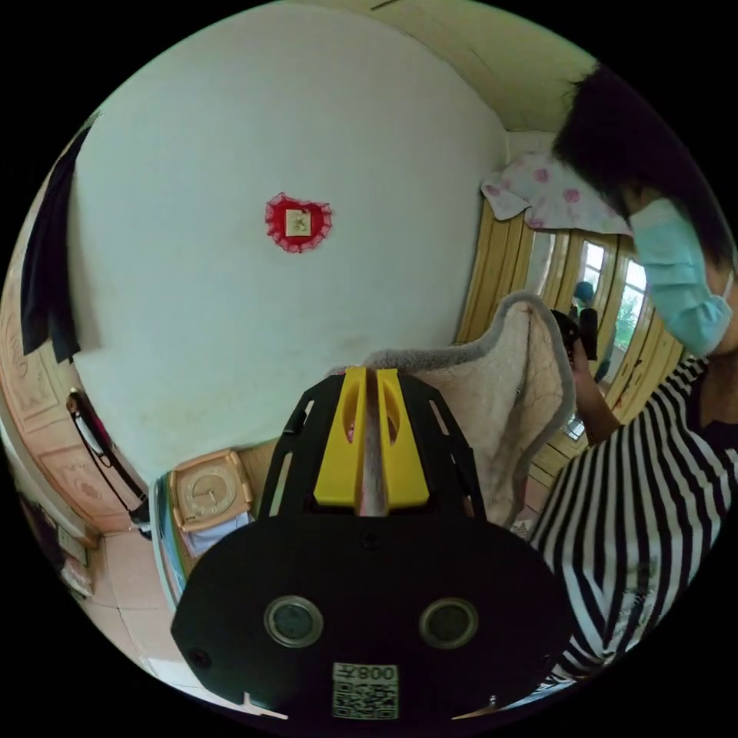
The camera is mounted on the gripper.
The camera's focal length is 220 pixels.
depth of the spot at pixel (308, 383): 167 cm
